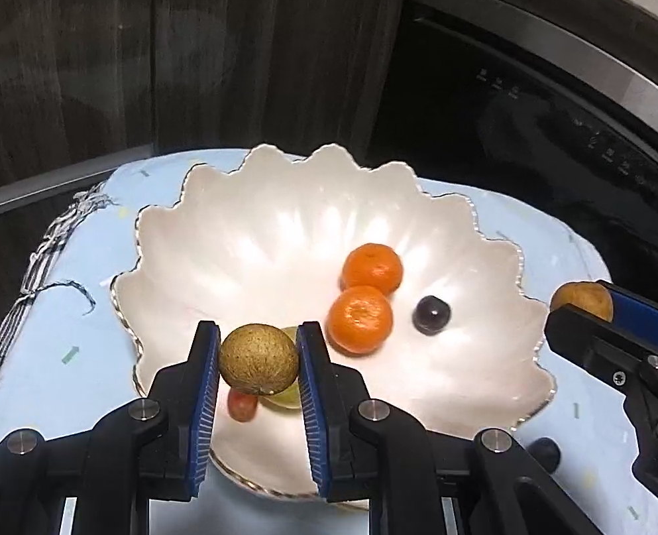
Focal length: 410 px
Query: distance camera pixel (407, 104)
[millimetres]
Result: Estimated at 641 millimetres.
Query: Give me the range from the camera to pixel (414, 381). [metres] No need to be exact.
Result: About 0.27 metres from the camera.
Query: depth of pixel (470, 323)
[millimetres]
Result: Approximately 304 millimetres.
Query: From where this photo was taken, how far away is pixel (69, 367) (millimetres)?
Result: Somewhere near 218 millimetres.
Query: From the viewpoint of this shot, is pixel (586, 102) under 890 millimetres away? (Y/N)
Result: Y
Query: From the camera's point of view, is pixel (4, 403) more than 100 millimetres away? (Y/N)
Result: Y
